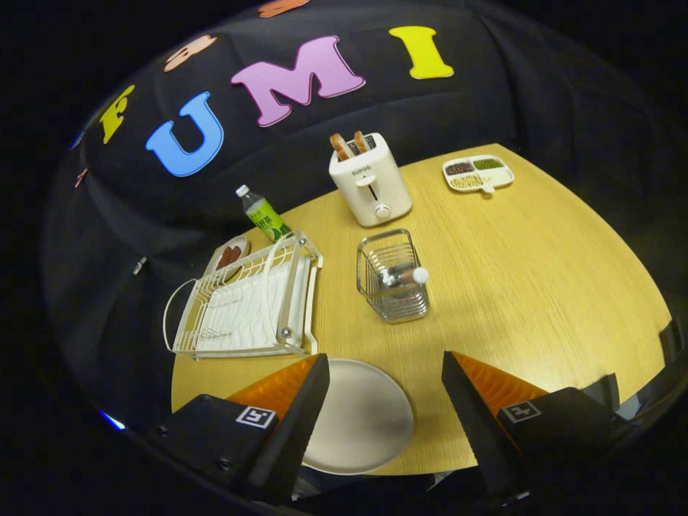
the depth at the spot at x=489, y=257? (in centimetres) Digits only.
29.9
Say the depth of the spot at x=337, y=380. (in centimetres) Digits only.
27.7
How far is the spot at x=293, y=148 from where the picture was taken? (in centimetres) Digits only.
68.1
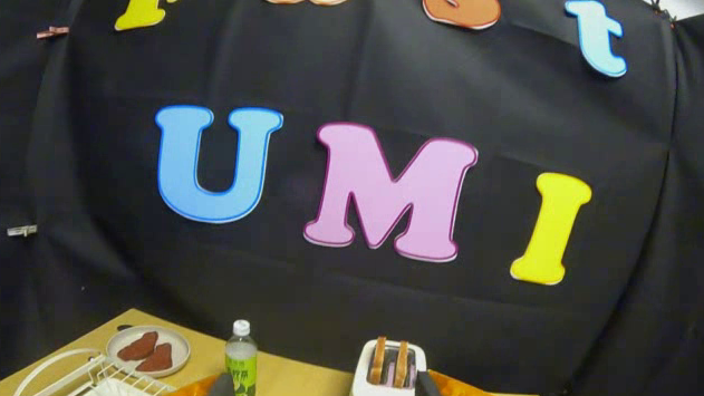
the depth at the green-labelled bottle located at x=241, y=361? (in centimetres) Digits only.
55.7
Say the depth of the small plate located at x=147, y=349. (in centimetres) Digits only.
66.2
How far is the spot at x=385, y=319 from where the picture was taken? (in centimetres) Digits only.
84.4
